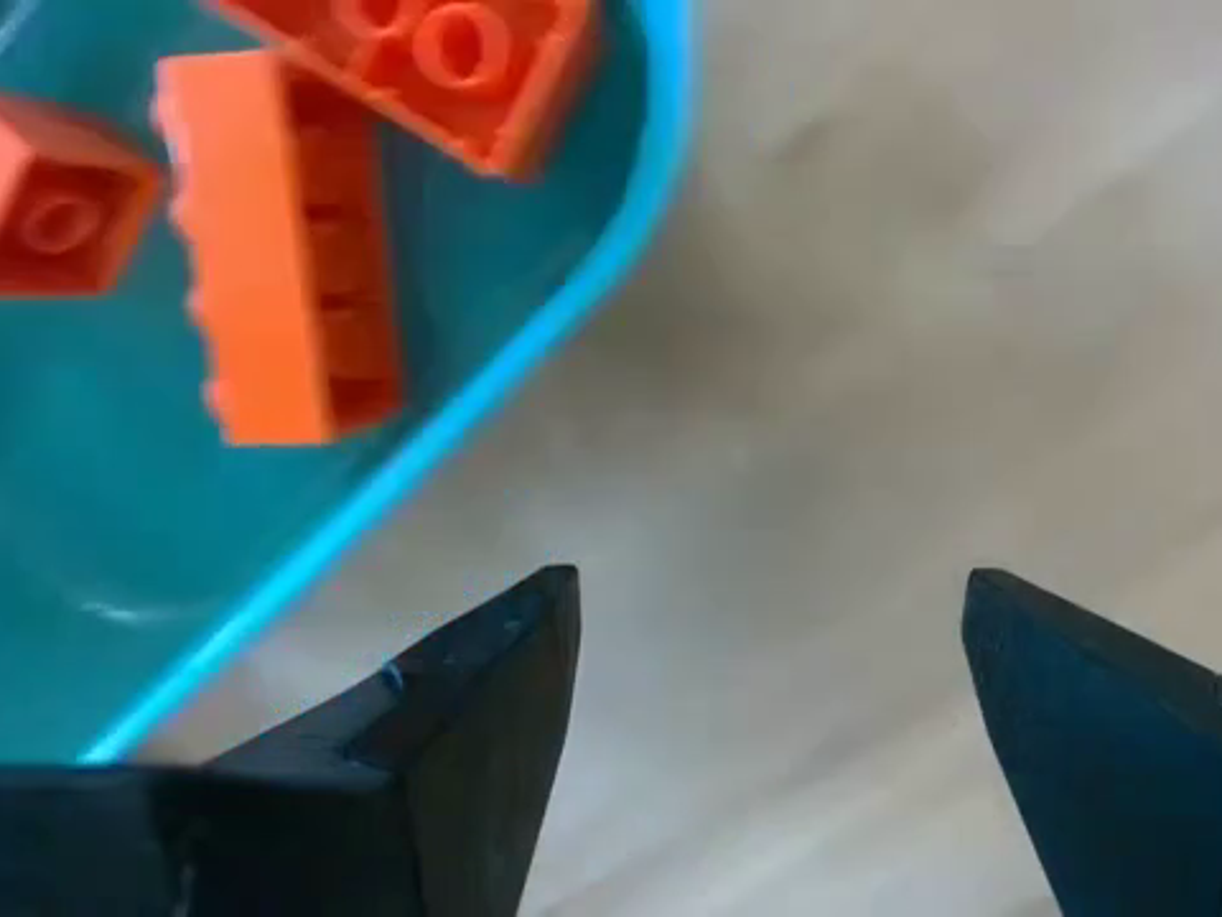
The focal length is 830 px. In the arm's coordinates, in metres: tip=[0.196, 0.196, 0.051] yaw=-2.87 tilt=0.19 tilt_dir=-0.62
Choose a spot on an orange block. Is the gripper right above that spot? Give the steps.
Orange block: at (26, 192)
Going straight down, the gripper lands at: (801, 491)
Gap right in the picture ≈ -0.144 m
Gap up in the picture ≈ 0.061 m
Picture right, in the arm's axes = (cos(yaw), sin(yaw)) = (cos(-2.87), sin(-2.87)) = (-0.963, -0.268)
Picture up, in the arm's axes = (-sin(yaw), cos(yaw)) = (0.268, -0.963)
Move = gap right × picture right + gap up × picture up = -0.144 × (-0.963, -0.268) + 0.061 × (0.268, -0.963) = (0.155, -0.020) m
Target = tip + move = (0.196, 0.196) + (0.155, -0.020) = (0.351, 0.176) m
Distance to move = √(0.155² + (-0.020)²) = 0.156 m
Lined up (within 0.02 m)? 0.156 ≥ 0.02, so no
